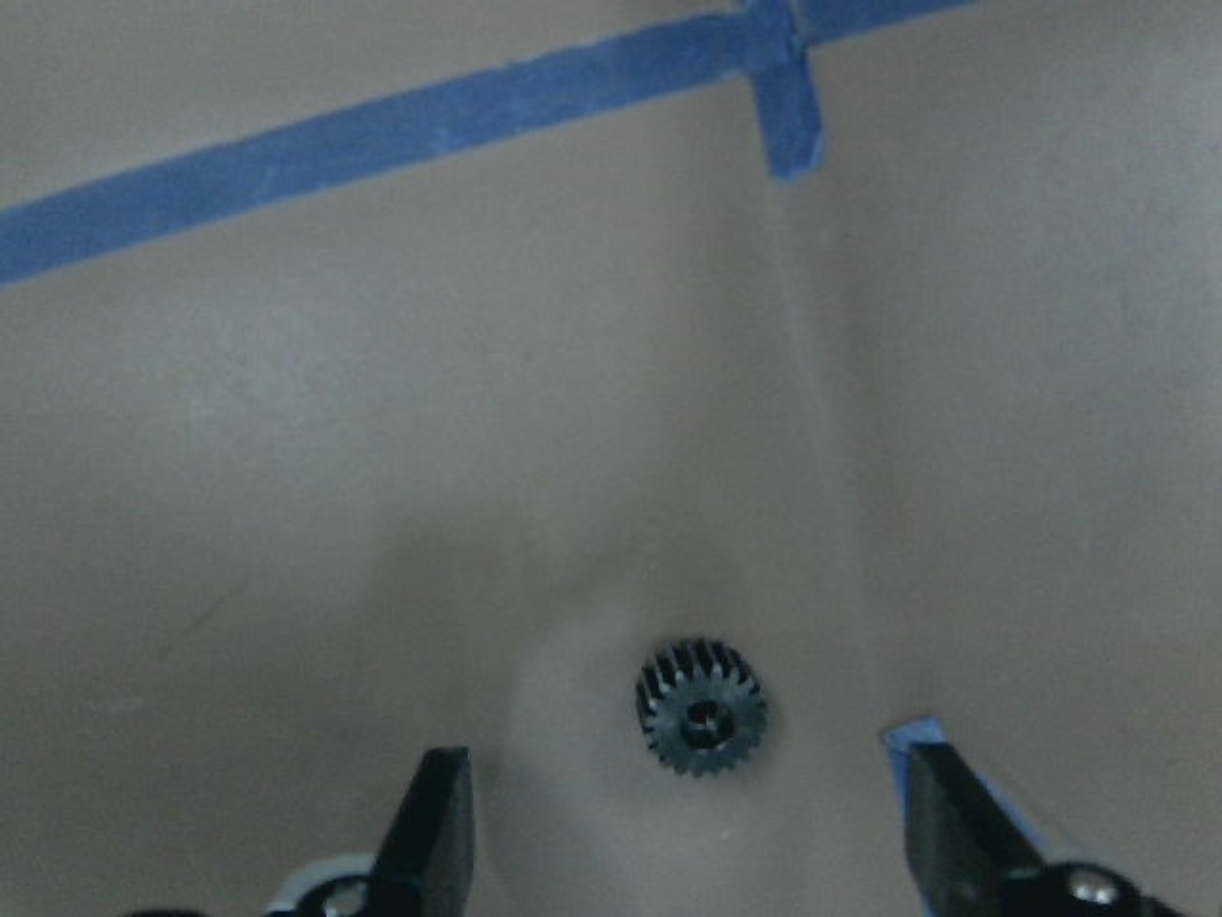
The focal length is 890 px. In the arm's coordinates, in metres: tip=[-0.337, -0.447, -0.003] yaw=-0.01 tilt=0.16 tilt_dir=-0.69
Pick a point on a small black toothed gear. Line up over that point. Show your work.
Small black toothed gear: pixel (701, 707)
Where the gripper would land: (684, 779)
Offset right in the image: about 0.004 m
Offset up in the image: about 0.013 m
Image right, in the arm's axes = (cos(yaw), sin(yaw)) = (cos(-0.01), sin(-0.01)) = (1.000, -0.010)
Image up, in the arm's axes = (-sin(yaw), cos(yaw)) = (0.010, 1.000)
Move = offset right * image right + offset up * image up = 0.004 * (1.000, -0.010) + 0.013 * (0.010, 1.000) = (0.004, 0.013) m
Target = tip + move = (-0.337, -0.447) + (0.004, 0.013) = (-0.333, -0.434) m
Distance to move = sqrt(0.004^2 + 0.013^2) = 0.014 m
Lined up before moving (within 0.02 m)? 0.014 < 0.02, so yes
